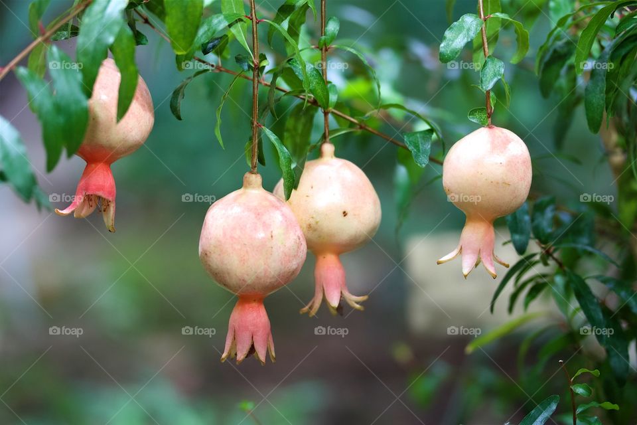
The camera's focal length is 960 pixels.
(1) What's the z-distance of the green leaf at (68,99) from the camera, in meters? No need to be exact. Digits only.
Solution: 0.40
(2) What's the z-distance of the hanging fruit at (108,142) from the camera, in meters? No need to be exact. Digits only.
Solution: 0.47
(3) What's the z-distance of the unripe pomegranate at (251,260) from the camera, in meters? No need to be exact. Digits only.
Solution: 0.45
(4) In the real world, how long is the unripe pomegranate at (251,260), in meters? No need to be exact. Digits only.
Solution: 0.09
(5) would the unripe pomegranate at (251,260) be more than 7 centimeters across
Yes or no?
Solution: No
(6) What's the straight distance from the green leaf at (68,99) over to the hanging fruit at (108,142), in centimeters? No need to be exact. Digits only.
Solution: 7
